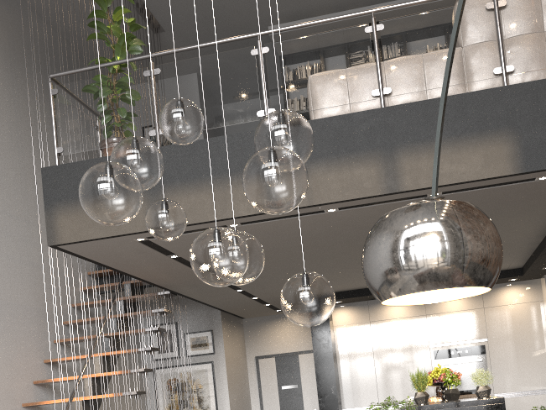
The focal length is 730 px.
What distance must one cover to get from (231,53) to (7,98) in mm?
3227

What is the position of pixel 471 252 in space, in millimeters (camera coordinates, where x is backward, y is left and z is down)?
(-1557, -419, 98)

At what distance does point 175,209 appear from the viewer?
3.32 metres

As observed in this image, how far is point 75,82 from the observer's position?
5966mm

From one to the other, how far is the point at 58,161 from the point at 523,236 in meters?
4.27

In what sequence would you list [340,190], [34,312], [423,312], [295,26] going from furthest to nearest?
[423,312] → [34,312] → [295,26] → [340,190]

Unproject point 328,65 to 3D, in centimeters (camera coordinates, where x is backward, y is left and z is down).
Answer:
(-556, -40, -97)

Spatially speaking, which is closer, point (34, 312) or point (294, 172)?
point (294, 172)

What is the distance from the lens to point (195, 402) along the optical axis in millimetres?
9729

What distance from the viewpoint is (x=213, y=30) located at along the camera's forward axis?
9760mm

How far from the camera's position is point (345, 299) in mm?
9410

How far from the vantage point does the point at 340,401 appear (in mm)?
9357

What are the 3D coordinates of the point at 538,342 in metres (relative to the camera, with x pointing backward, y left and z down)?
(-9.13, -3.38, 1.71)

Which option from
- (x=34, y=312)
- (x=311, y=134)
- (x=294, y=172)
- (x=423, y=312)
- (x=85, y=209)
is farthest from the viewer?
(x=423, y=312)

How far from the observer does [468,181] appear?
5060mm

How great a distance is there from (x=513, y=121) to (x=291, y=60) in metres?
1.63

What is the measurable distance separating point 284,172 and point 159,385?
311 inches

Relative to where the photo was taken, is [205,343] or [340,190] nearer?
[340,190]

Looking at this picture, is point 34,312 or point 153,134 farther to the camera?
point 34,312

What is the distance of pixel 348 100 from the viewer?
5.46m

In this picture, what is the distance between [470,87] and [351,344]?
16.5 feet

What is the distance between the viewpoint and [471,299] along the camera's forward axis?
31.0ft

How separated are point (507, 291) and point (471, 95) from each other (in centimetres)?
484
